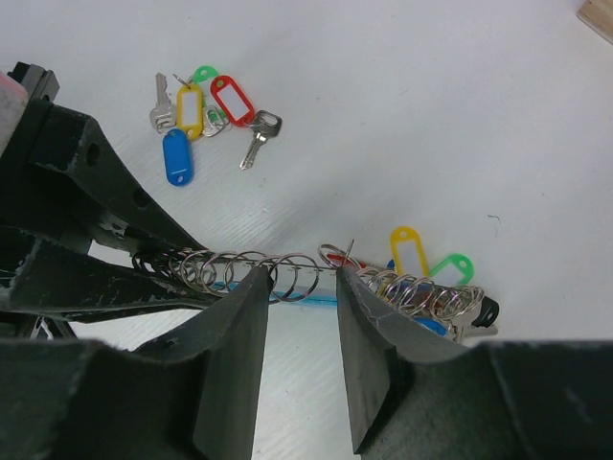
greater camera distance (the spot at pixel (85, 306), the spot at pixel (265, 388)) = The spot at pixel (265, 388).
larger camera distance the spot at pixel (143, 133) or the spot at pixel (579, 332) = The spot at pixel (143, 133).
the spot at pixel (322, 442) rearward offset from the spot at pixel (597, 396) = 22.9 cm.
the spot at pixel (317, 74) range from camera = 31.4 cm.
